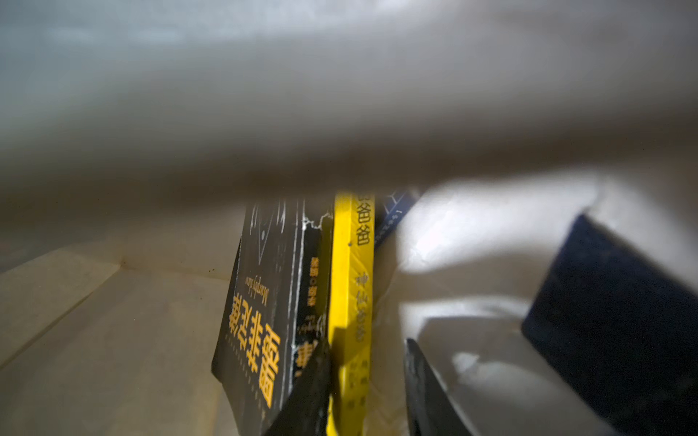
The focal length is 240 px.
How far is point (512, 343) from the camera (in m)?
0.077
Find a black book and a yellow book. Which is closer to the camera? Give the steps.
Black book: pixel (261, 302), depth ≈ 13.7 cm
Yellow book: pixel (351, 286), depth ≈ 9.8 cm
Comparison: 9.8 < 13.7
Answer: yellow book
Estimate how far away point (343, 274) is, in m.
0.100
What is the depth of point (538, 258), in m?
0.076
